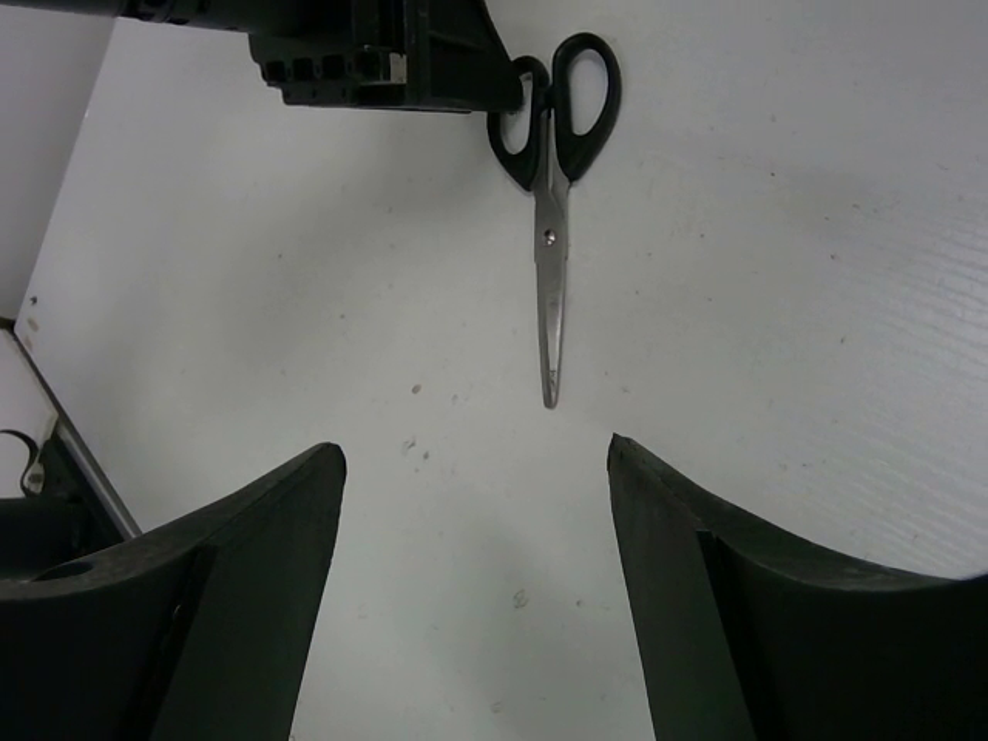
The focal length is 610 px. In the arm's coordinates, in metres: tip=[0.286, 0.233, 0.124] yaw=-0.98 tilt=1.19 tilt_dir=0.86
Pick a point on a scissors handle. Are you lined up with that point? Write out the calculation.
Scissors handle: at (578, 150)
Where the gripper would land, going straight down: (634, 474)
Error right in the image ≈ -0.011 m
Error up in the image ≈ 0.135 m
Image right, in the arm's axes = (cos(yaw), sin(yaw)) = (cos(-0.98), sin(-0.98)) = (0.557, -0.830)
Image up, in the arm's axes = (-sin(yaw), cos(yaw)) = (0.830, 0.557)
Move = error right × image right + error up × image up = -0.011 × (0.557, -0.830) + 0.135 × (0.830, 0.557) = (0.106, 0.084) m
Goal = tip + move = (0.286, 0.233) + (0.106, 0.084) = (0.392, 0.317) m
Length of the move = √(0.106² + 0.084²) = 0.135 m
Lined up (within 0.02 m)? 0.135 ≥ 0.02, so no
